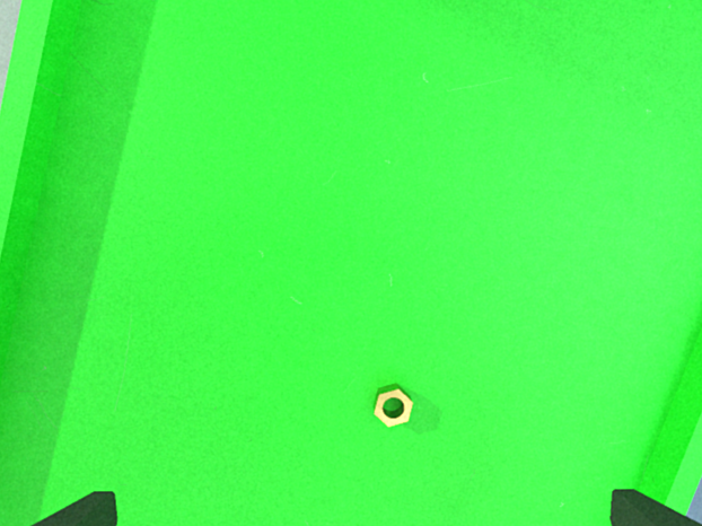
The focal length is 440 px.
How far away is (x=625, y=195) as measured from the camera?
12.2 centimetres

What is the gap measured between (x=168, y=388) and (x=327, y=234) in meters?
0.063

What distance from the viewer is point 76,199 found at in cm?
11.9

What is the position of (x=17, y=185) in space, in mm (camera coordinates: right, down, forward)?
(-83, -19, 109)

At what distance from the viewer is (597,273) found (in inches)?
4.90

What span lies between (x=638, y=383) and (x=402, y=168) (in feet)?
0.305

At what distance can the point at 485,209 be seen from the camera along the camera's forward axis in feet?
0.399

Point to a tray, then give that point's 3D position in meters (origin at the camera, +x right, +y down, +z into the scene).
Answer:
[351, 260], at (0.000, -0.001, 0.122)

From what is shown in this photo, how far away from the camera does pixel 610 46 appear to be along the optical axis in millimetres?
117

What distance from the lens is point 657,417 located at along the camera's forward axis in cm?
13.0

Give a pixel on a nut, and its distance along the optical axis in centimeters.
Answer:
(394, 414), 12.5 centimeters

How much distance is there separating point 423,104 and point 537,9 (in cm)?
3.8

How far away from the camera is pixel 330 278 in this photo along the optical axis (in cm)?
12.3

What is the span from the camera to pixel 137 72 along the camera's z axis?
115 millimetres

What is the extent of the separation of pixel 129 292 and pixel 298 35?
83 millimetres

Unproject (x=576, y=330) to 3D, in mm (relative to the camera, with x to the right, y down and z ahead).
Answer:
(65, 19, 126)
